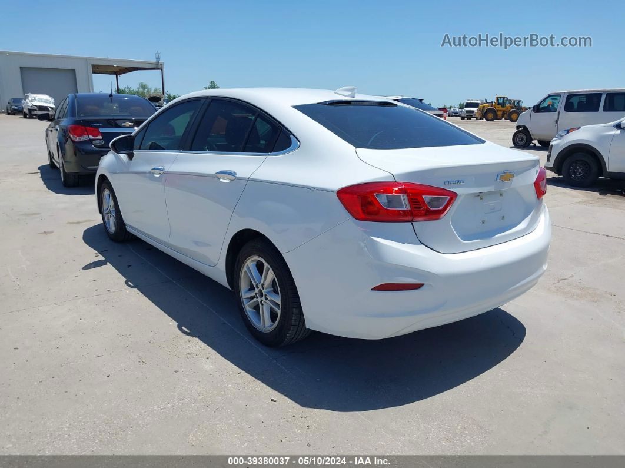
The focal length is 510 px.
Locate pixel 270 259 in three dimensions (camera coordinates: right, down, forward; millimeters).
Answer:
(-256, 154, 3117)

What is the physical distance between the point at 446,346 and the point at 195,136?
8.05 ft

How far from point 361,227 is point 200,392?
1317 mm

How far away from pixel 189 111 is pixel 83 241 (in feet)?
8.09

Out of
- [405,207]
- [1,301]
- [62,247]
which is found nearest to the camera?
[405,207]

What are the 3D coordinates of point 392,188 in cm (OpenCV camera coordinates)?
(41, -23, 262)

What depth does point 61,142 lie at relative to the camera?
8.55 metres

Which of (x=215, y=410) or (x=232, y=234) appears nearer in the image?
(x=215, y=410)

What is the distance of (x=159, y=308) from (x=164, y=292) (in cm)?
33

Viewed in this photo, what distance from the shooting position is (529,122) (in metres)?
17.4

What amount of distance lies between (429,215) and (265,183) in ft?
3.40

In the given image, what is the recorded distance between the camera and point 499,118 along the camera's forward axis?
5103 centimetres

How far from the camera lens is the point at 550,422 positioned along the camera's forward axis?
2.69m

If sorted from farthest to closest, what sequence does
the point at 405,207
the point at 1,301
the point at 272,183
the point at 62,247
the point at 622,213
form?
the point at 622,213
the point at 62,247
the point at 1,301
the point at 272,183
the point at 405,207

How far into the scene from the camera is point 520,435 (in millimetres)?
2580

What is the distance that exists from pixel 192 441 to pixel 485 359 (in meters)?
1.91

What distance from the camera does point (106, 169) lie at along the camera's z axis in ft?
17.9

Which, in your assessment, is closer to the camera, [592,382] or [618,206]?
[592,382]

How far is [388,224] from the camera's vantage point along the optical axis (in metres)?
2.61

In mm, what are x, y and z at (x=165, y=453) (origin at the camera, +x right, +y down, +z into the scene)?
(-691, 1033, 2416)

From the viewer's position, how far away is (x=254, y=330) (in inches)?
137

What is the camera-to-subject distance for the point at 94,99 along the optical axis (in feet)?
28.4

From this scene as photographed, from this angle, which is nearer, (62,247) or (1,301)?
(1,301)
